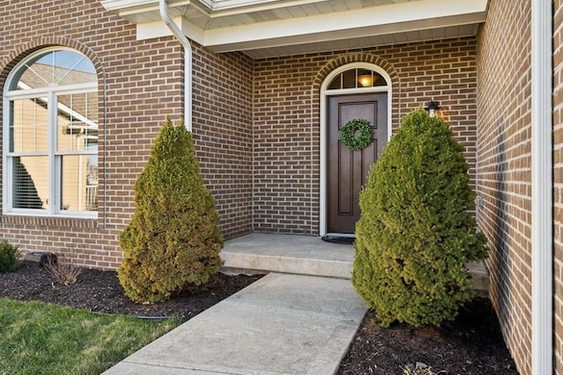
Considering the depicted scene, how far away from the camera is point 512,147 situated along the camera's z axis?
2.71 m

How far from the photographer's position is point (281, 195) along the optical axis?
639 cm

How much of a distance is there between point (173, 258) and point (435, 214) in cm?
247

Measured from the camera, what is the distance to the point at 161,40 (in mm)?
5120

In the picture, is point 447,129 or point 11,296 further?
point 11,296

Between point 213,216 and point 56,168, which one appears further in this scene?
point 56,168

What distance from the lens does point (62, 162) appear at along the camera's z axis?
5.96 m

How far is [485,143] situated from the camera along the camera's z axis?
441cm

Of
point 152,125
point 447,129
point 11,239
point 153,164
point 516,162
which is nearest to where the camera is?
point 516,162

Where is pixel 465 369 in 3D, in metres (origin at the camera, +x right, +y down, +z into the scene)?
(1.13, 1.12, 2.64)

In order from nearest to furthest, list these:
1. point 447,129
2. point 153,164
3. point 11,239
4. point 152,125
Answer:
point 447,129
point 153,164
point 152,125
point 11,239

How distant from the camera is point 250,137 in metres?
6.49

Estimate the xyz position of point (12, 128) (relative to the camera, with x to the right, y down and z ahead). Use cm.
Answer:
(-396, -87, 631)

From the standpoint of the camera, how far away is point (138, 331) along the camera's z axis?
11.3ft

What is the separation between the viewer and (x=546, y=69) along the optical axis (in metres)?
1.88

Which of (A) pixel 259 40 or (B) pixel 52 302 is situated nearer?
(B) pixel 52 302

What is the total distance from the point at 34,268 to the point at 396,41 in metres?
5.59

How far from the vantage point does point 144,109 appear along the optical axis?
17.2ft

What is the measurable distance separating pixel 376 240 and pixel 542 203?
1.33 meters

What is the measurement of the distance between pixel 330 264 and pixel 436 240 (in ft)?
6.10

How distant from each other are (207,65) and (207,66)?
1cm

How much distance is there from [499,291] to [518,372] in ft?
2.84

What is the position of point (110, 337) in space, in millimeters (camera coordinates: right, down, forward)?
(-1329, 1164, 3352)
